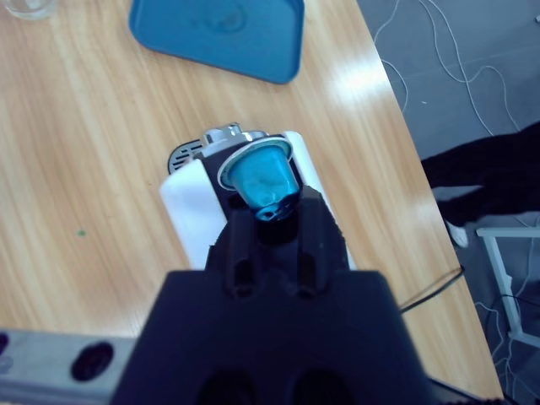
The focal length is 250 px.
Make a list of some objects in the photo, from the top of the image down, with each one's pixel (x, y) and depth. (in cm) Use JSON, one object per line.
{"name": "blue tray", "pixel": [261, 40], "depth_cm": 37.8}
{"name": "white metal stool", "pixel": [504, 281], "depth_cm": 152.6}

